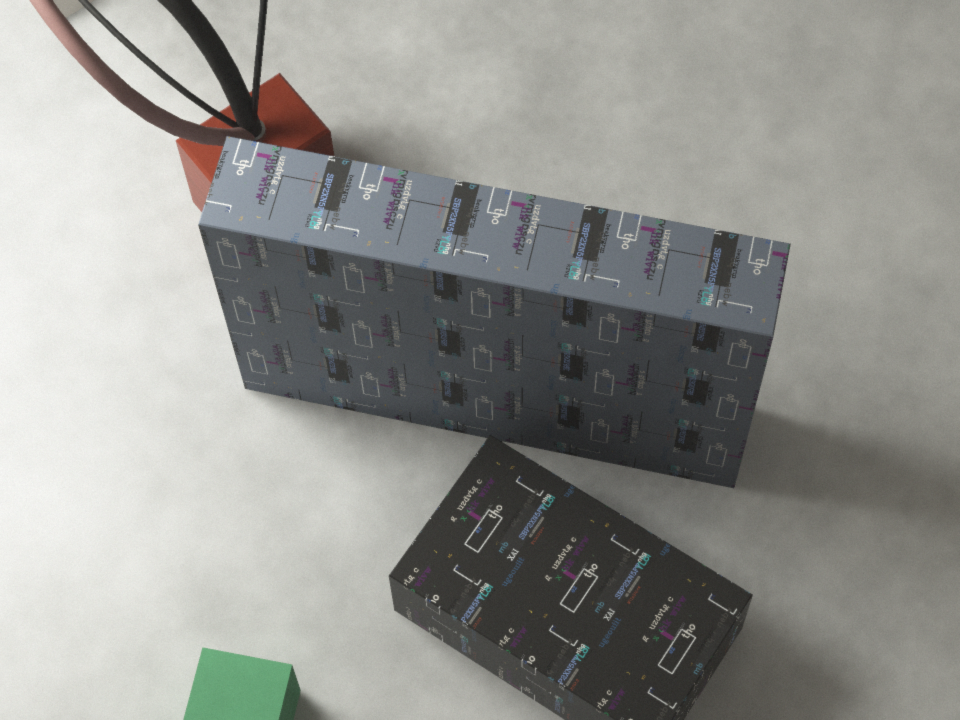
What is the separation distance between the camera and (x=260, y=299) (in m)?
1.14

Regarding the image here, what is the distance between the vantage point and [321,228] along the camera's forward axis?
3.513ft

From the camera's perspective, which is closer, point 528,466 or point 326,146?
point 528,466

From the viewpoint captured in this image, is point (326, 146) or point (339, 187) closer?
point (339, 187)

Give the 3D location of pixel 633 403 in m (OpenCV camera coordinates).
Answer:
(0.084, 0.024, 1.152)

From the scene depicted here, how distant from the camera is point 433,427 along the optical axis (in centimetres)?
124.8

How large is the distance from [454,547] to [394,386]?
0.357ft

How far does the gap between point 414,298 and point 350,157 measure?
25.6 centimetres

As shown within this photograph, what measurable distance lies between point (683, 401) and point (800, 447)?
134mm

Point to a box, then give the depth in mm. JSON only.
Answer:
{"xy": [566, 595], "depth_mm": 1138}

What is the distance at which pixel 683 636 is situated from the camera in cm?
112.7

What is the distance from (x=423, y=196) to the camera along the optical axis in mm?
1078

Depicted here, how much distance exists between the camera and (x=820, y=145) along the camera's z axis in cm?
132.5

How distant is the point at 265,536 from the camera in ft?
4.01

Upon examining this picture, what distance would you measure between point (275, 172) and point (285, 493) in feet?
0.75

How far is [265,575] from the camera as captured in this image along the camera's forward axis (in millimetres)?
1211

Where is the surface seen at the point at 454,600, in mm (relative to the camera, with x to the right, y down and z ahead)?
(-14, 130, 1138)

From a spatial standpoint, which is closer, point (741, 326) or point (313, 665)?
point (741, 326)
